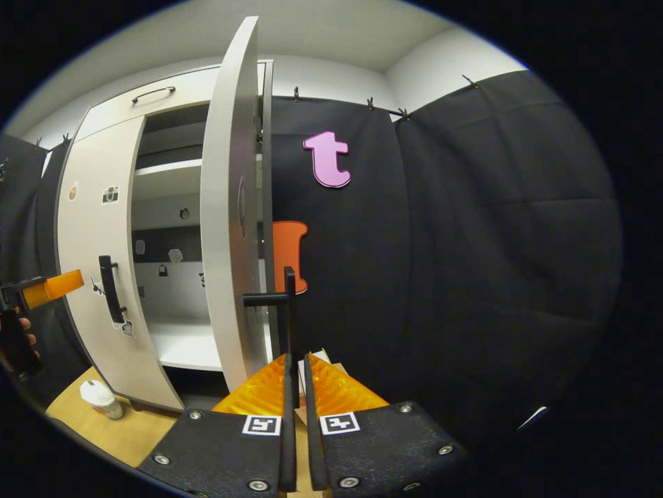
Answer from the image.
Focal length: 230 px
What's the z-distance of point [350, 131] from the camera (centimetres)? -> about 66 cm
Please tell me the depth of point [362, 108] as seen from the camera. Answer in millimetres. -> about 670 mm
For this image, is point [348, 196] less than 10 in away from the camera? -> nope
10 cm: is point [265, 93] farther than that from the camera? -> yep
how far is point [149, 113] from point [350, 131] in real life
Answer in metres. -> about 0.62 m
